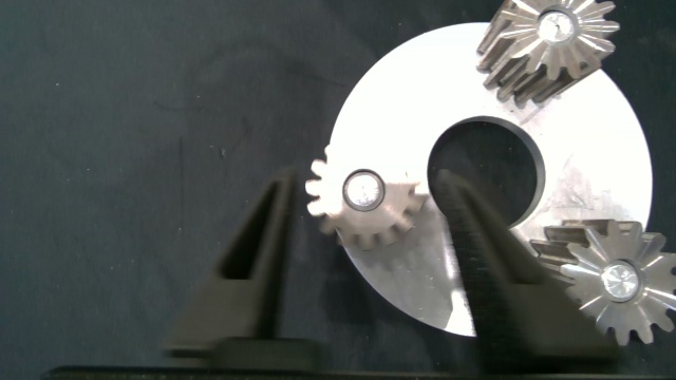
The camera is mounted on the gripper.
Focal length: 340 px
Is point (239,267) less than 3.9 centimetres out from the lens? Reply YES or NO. NO
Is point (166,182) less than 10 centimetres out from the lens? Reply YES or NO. NO
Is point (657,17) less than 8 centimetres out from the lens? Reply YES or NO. NO
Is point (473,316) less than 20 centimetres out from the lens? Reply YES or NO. YES
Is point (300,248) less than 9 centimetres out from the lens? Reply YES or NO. NO
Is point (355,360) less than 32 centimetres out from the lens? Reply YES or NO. YES
